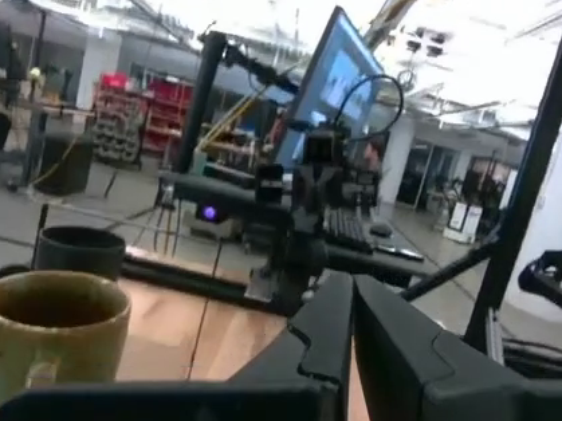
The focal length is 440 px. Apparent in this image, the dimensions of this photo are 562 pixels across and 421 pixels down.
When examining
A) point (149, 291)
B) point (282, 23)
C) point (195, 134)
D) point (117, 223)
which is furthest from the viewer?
point (282, 23)

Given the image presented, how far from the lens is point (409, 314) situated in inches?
3.11

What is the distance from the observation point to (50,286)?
1.212ft

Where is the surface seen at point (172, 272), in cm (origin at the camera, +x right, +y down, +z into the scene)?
(-20.0, 11.6, 82.3)

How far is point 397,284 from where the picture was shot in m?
1.061

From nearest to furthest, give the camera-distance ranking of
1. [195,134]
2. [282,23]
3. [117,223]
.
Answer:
[195,134] → [117,223] → [282,23]

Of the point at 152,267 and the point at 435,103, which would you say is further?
the point at 435,103

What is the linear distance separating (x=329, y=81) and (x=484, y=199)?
14.433ft

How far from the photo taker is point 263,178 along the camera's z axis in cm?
67.2

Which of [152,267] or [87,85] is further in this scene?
[87,85]

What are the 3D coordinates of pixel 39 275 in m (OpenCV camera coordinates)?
(-0.197, 0.053, 0.367)

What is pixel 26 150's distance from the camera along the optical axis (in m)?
3.878

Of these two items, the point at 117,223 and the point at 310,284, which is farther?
the point at 117,223

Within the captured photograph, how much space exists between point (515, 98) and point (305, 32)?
2.475m

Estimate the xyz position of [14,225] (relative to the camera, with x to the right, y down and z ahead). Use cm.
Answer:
(-176.0, 10.3, 298.5)

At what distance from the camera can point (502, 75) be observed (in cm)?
475.7

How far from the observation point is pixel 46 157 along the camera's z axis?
383.9cm

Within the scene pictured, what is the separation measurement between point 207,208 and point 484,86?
15.286 ft

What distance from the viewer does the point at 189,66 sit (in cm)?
497.8

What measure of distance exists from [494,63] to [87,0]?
14.703ft

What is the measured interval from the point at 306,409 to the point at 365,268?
3.477 feet

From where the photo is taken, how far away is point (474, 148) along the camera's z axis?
4.910m

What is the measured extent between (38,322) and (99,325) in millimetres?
87
